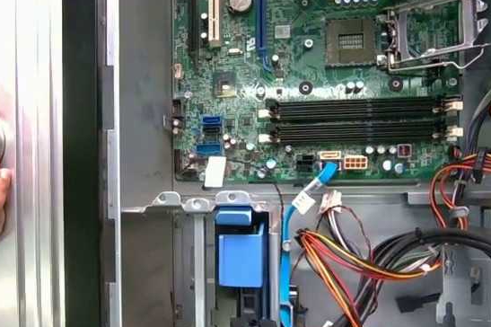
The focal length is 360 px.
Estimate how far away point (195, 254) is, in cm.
18.3
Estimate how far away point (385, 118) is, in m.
0.294
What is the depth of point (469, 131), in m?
0.281
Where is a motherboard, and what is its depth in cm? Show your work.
Position in the image: (293, 82)
Opposite edges: (173, 79), (459, 79)
Span in pixels = 459 - 173 = 286 px
Real span ≈ 24.2 cm
Distance = focal length × real span / span in pixels = 360 × 24.2 / 286 = 30.5 cm
